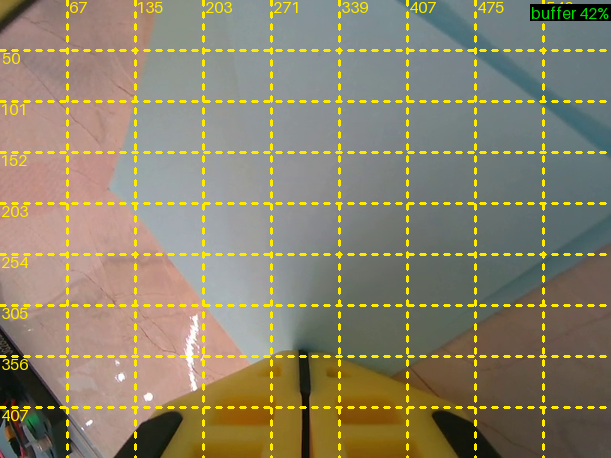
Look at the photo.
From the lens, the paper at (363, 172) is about seven centimetres away.
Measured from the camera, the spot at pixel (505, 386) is seven centimetres away.
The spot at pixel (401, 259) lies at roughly seven centimetres from the camera.
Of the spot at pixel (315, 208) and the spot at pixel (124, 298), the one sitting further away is the spot at pixel (124, 298).
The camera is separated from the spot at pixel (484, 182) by six centimetres.
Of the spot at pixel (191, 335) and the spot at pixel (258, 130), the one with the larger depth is the spot at pixel (191, 335).
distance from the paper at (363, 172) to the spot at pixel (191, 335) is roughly nine centimetres
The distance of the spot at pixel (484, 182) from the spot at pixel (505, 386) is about four centimetres.
